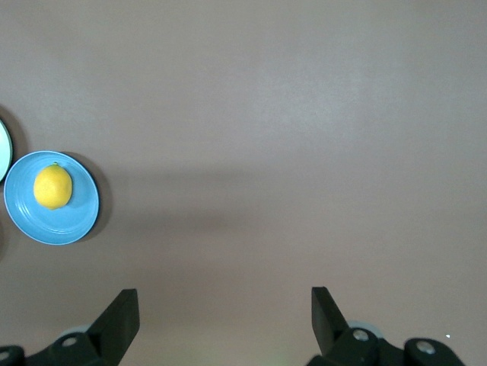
Estimate the offset from the camera to the lemon in centimeters, expressed along x right, y down, z forward.
(-36.9, 0.1, 56.3)
